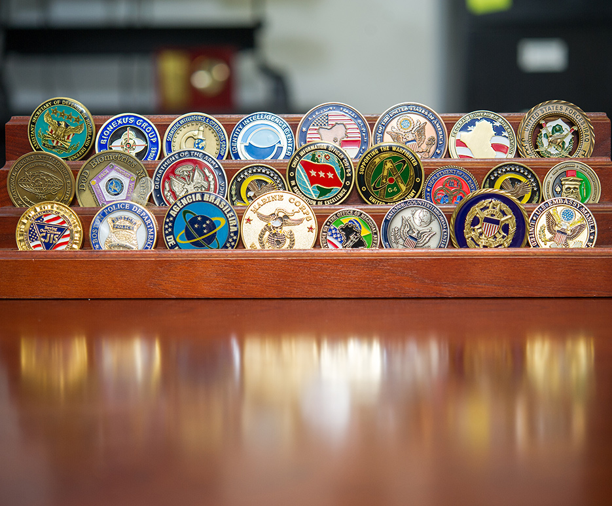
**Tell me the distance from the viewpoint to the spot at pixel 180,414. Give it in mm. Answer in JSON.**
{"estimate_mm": 330}

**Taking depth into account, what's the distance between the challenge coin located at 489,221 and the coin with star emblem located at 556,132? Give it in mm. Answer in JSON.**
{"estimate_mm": 98}

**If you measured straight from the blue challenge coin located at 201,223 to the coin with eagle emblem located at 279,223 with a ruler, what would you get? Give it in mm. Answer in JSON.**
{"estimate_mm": 46}

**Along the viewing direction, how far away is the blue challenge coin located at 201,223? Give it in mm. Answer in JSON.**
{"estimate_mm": 486}

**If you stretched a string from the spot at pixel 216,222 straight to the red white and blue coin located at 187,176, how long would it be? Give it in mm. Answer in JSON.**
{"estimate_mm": 47}

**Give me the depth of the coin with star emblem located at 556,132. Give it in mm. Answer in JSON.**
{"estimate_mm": 535}

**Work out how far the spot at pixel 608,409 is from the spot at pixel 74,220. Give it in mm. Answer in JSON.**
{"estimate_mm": 321}

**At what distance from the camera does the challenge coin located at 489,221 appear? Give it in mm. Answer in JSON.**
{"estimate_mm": 483}

